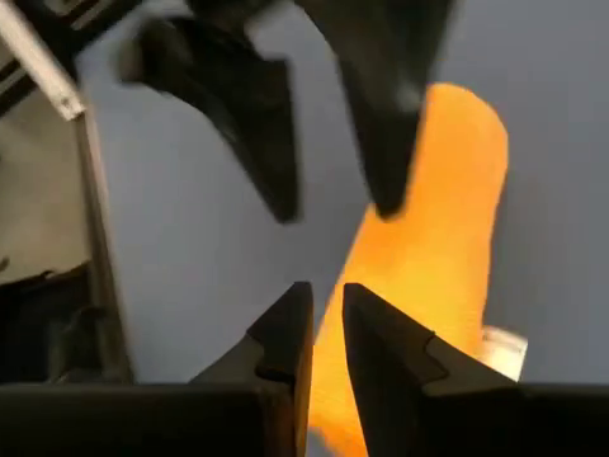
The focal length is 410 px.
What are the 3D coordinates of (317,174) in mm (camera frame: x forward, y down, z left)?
(269, -35, -8)

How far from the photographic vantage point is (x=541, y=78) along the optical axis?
22.8cm

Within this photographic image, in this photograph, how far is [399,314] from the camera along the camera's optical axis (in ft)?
0.279

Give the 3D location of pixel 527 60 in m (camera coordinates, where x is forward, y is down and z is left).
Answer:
(0.236, -0.094, -0.125)

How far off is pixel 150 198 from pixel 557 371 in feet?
0.963

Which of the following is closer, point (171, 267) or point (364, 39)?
point (364, 39)

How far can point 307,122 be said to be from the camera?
0.292 meters

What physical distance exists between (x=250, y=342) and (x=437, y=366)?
0.030m

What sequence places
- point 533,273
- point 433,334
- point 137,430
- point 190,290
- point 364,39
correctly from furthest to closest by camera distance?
point 190,290 > point 533,273 > point 364,39 > point 433,334 > point 137,430

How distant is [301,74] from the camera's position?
31.8 centimetres

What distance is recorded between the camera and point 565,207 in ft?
0.643

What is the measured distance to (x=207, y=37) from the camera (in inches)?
6.87

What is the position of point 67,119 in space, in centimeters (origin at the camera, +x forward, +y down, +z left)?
(44.6, -12.1, 26.4)

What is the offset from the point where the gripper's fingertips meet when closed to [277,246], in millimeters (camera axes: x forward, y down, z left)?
(148, -8, 23)

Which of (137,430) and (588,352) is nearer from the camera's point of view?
(137,430)

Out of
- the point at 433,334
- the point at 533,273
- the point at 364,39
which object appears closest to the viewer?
the point at 433,334

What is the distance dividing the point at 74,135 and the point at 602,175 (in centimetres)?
45.9

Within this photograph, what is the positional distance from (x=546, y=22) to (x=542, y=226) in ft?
0.417

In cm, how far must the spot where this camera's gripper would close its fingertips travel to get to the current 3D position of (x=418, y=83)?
7.4

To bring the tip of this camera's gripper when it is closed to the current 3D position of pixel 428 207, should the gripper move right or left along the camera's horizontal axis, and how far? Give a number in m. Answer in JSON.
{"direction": "right", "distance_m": 0.041}

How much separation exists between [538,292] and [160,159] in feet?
0.960

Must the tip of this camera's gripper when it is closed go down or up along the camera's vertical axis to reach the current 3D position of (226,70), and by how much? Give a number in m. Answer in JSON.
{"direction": "up", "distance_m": 0.086}

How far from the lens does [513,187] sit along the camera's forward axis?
210 millimetres

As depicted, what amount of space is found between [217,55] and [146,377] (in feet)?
0.653

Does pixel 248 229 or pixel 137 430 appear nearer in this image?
pixel 137 430

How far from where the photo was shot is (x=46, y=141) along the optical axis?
463mm

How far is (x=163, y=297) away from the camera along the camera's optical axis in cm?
28.1
